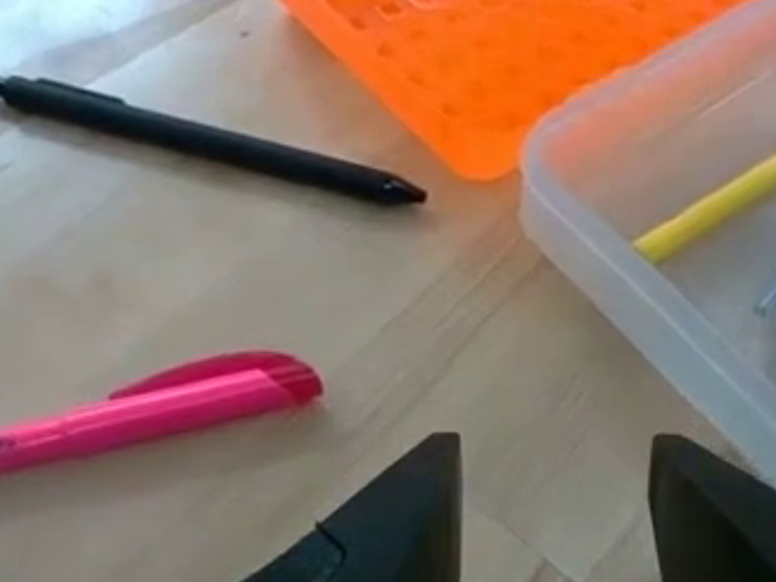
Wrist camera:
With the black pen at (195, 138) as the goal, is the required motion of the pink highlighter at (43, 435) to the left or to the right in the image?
Right.
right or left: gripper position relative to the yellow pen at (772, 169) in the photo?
Left.
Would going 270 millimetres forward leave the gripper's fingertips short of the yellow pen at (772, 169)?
No.
